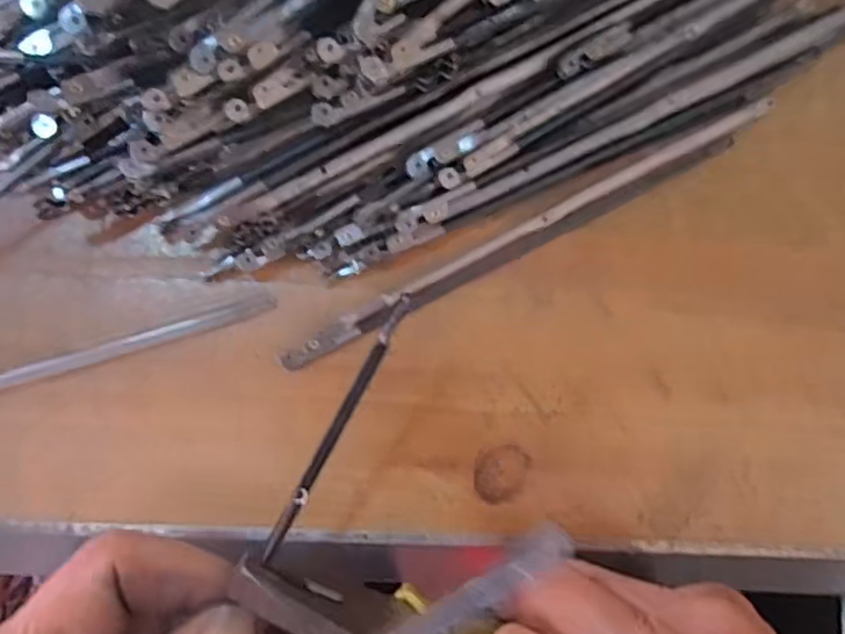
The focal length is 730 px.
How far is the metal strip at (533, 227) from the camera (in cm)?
24.4
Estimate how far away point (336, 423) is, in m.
0.168
